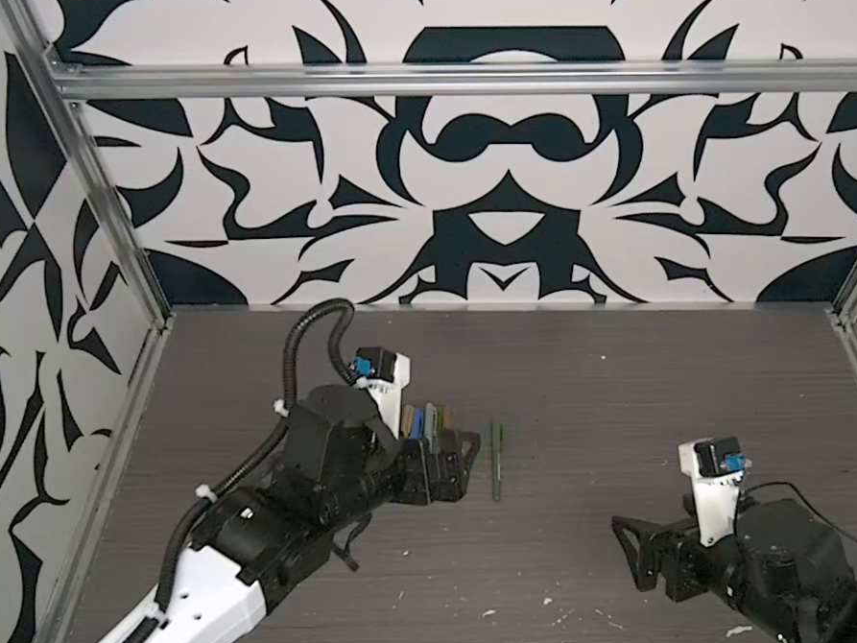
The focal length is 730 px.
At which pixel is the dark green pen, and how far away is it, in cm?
(532, 441), 107.4 cm
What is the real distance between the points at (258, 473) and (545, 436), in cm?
57.7
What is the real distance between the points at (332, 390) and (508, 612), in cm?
44.7
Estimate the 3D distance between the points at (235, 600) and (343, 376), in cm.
22.8
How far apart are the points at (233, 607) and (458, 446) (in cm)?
25.3
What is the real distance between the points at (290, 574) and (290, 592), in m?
0.030
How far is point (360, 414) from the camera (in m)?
0.567
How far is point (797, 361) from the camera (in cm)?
121.3
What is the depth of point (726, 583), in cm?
61.7
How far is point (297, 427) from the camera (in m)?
0.551
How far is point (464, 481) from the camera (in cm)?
68.4
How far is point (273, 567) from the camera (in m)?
0.521
